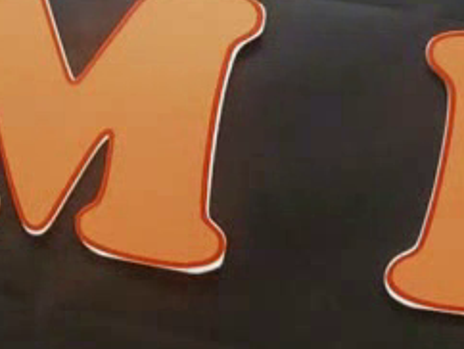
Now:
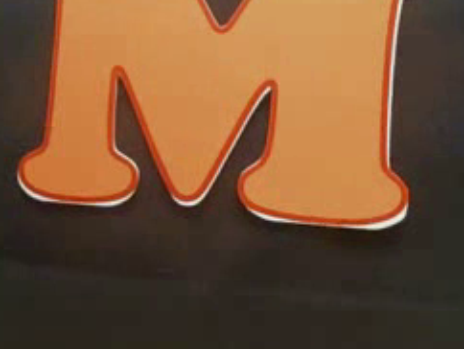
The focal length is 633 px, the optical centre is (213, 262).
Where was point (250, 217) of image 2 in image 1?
[85, 250]
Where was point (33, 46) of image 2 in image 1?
out of view
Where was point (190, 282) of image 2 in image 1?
[32, 304]
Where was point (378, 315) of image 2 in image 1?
out of view
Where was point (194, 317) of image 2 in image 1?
[35, 336]
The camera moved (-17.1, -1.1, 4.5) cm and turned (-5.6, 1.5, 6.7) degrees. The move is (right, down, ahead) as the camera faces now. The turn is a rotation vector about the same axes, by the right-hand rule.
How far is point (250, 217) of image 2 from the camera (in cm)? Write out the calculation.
Match in image 1: (85, 250)
Lens distortion: too large to triangulate
Depth by eye: about 53.1 cm
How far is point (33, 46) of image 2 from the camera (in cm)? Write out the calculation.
Match in image 1: out of view, so can't triangulate
Depth by eye: about 51.3 cm
